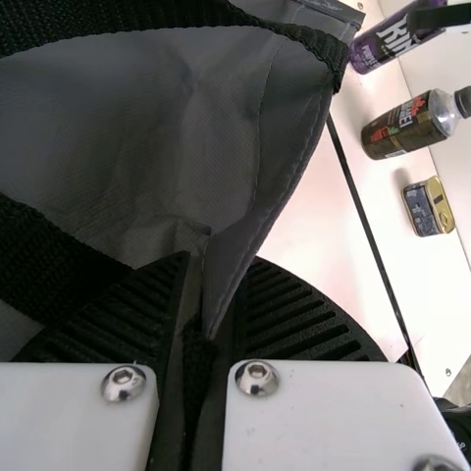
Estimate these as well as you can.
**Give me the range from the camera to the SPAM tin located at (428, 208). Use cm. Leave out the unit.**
64.5

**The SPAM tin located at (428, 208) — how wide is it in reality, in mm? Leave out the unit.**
73

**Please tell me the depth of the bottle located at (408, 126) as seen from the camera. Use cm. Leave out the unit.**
55.6

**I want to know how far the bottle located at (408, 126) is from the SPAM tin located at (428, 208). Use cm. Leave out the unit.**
16.3

